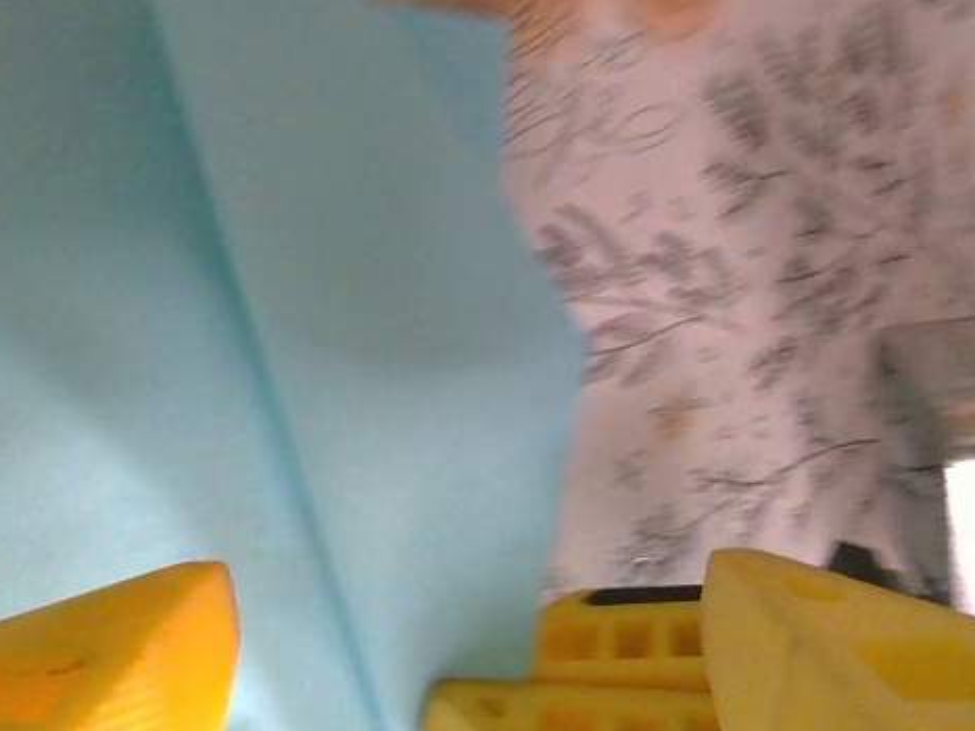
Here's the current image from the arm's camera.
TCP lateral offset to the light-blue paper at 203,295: 4 cm to the left
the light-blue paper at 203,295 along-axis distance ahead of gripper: 4 cm
